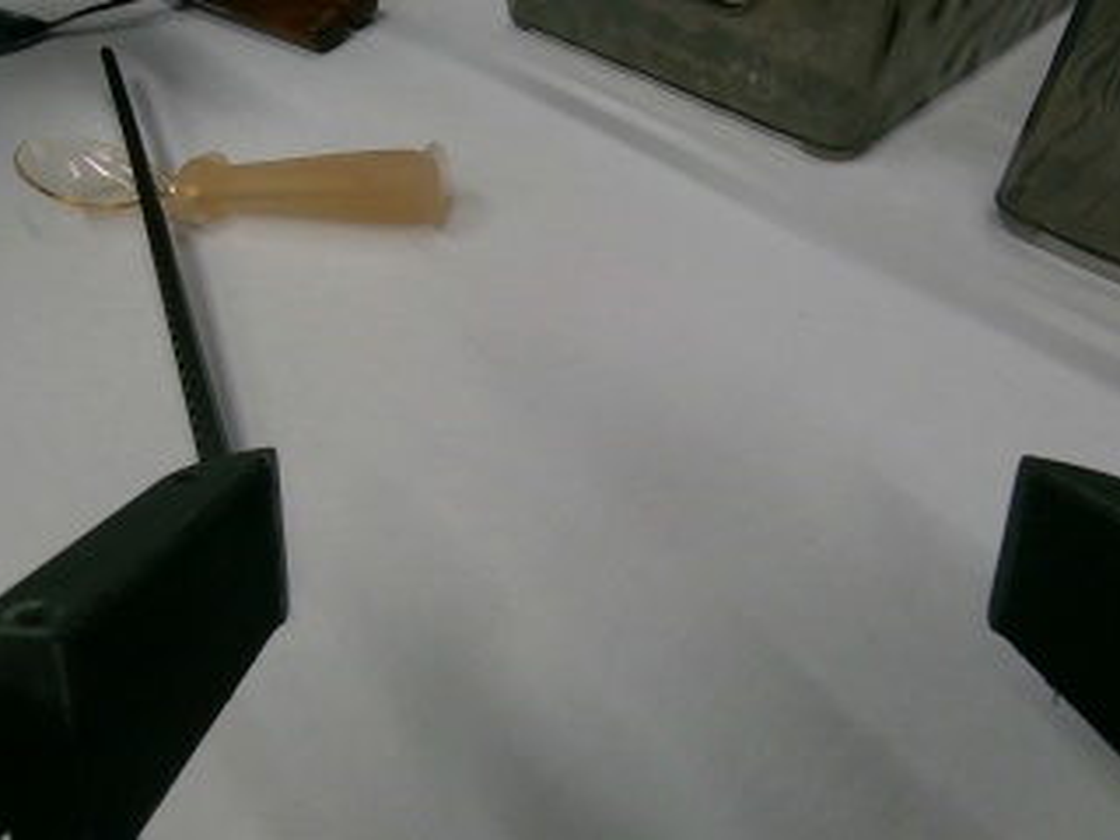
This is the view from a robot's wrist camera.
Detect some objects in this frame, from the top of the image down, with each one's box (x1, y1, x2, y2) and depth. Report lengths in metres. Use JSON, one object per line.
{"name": "black thin stick", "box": [102, 49, 228, 462], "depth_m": 0.166}
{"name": "translucent orange spoon", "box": [14, 133, 452, 228], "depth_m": 0.202}

